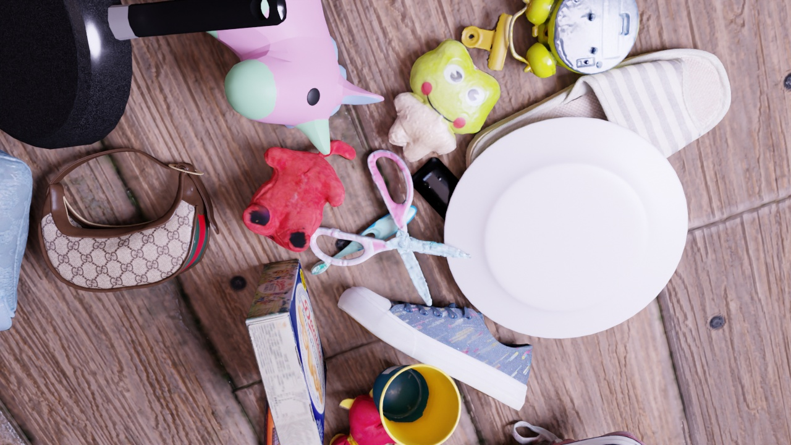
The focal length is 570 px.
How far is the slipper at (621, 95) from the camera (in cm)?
57.1
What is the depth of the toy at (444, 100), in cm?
55.8
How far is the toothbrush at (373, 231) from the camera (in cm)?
60.9
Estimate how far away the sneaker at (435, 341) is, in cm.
61.7
